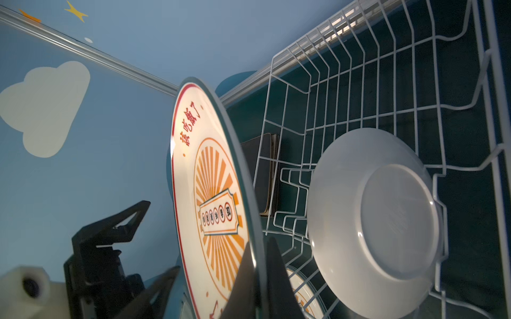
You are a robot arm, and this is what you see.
**Question:** Gripper-to-dish rack at [408, 76] alignment offset, please. (Unit: inches)
**Answer:** right by 9.9 / up by 2.2

**Question:** Measure how far the round plate at [211, 182] is from the gripper's fingertips. (Unit: inches) Leave out the unit.
**Answer:** 3.0

**Question:** How far does the hand need to go straight ahead to be even with the dish rack at [408, 76], in inches? Leave out the unit.
**Answer:** 10.0

